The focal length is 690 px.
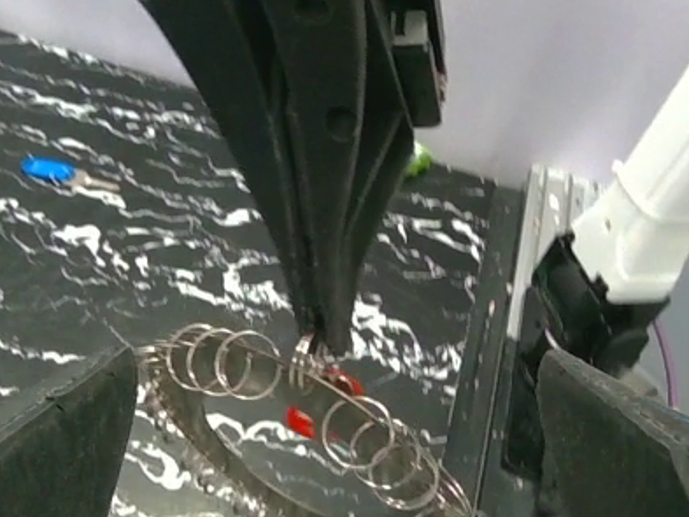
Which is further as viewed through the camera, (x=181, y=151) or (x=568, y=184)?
(x=568, y=184)

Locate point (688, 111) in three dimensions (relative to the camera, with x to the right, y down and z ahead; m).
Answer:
(0.189, -0.081, 0.377)

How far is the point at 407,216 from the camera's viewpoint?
0.695 metres

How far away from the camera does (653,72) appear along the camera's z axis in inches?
26.66

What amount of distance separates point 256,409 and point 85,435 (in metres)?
0.400

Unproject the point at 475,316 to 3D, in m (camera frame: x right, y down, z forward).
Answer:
(0.119, 0.053, 0.619)

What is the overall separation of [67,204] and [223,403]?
254 mm

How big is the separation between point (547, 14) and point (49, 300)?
522mm

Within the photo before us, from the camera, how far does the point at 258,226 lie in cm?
64.8

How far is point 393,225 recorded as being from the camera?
683mm

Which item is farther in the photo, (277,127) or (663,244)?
(663,244)

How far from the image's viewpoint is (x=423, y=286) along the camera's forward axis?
632 mm

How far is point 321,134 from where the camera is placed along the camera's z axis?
7.03 inches

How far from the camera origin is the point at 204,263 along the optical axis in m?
0.606

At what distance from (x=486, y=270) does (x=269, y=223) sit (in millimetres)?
493

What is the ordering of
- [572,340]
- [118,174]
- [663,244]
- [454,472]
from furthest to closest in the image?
[118,174] → [454,472] → [572,340] → [663,244]

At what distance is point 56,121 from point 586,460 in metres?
0.697

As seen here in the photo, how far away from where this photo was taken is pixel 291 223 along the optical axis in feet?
0.640

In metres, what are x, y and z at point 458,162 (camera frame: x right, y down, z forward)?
(0.133, -0.112, 0.805)

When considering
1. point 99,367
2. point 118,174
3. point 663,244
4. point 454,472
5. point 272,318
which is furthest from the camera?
point 118,174

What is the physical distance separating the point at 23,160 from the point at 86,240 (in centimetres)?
12.7

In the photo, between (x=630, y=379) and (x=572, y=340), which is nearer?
(x=572, y=340)

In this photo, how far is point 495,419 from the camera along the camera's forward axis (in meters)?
0.547
